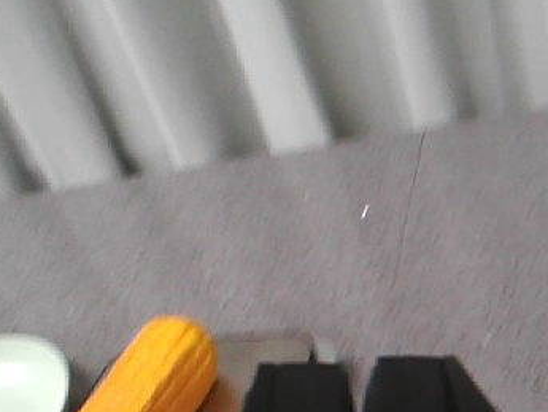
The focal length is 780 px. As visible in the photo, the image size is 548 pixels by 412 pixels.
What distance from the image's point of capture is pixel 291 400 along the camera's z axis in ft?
0.307

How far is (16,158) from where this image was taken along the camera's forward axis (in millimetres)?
886

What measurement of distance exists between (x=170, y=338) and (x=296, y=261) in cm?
18.6

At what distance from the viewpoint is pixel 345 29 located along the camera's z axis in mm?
742

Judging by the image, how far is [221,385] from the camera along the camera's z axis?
43.5 centimetres

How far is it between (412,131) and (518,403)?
0.351 metres

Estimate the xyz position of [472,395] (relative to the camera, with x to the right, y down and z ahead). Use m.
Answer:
(0.024, 0.023, 0.093)

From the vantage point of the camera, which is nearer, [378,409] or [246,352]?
[378,409]

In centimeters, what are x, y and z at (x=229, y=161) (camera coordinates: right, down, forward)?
(-4.3, -4.4, 77.2)

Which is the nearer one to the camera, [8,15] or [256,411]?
[256,411]

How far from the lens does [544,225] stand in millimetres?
524

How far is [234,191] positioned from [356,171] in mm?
116

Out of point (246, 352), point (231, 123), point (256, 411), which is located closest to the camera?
point (256, 411)

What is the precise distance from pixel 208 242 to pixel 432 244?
0.644 feet

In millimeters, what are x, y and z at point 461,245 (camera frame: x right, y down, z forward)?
(130, 28, 535)

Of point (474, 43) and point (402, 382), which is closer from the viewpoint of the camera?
point (402, 382)

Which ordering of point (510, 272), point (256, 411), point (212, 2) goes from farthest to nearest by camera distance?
point (212, 2) → point (510, 272) → point (256, 411)

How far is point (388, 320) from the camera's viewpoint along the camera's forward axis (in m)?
0.493

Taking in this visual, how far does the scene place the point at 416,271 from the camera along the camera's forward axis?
1.732 feet

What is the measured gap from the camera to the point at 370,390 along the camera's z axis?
0.097 m

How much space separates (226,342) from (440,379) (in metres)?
0.374

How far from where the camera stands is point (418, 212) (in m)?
0.588

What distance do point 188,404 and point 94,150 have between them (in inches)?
19.41
